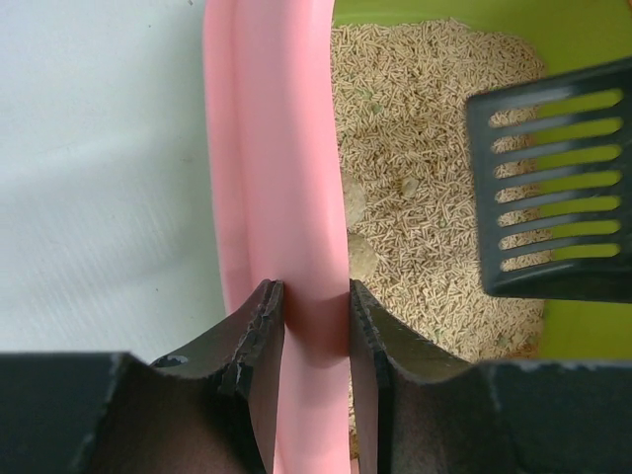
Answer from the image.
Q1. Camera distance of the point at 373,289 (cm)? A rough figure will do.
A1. 25 cm.

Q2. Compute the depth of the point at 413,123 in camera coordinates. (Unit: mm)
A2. 265 mm.

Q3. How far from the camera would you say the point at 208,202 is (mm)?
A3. 243 mm.

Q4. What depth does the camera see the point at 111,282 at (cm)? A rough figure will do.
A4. 23 cm.

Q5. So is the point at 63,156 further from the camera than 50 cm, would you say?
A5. No.

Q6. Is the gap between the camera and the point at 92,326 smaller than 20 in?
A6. Yes.

